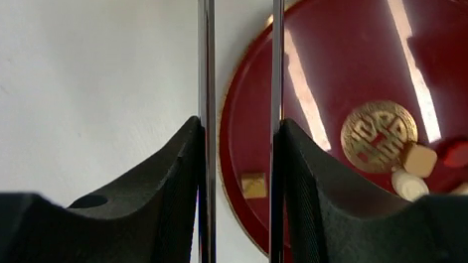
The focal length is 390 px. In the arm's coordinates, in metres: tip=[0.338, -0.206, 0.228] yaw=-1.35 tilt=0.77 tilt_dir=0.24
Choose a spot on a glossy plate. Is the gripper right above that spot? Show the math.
Glossy plate: pixel (389, 45)
Going straight down, the gripper lands at: (248, 74)
Error right in the picture ≈ 0.127 m
Error up in the picture ≈ 0.027 m
Picture right, in the arm's axes = (cos(yaw), sin(yaw)) = (cos(-1.35), sin(-1.35)) = (0.219, -0.976)
Picture up, in the arm's axes = (-sin(yaw), cos(yaw)) = (0.976, 0.219)
Move = error right × picture right + error up × picture up = 0.127 × (0.219, -0.976) + 0.027 × (0.976, 0.219) = (0.054, -0.118) m
Target = tip + move = (0.338, -0.206) + (0.054, -0.118) = (0.392, -0.324) m
Length of the move = √(0.054² + (-0.118)²) = 0.130 m
Lined up (within 0.02 m)? 0.130 ≥ 0.02, so no
